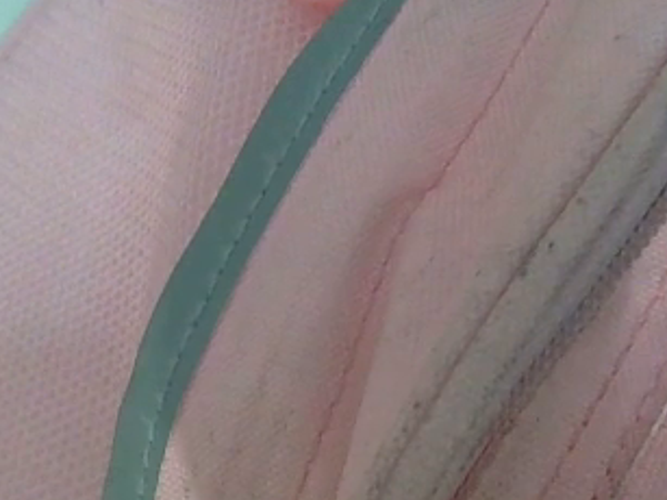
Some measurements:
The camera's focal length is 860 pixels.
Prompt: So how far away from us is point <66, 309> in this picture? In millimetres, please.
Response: Approx. 151 mm

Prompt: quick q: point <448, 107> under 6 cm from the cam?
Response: Nope

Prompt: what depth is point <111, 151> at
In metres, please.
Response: Approx. 0.166 m

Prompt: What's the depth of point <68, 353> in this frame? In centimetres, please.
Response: Approx. 14.8 cm

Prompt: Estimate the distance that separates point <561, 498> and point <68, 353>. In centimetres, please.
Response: Approx. 8.8 cm

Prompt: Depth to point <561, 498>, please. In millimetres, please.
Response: Approx. 100 mm

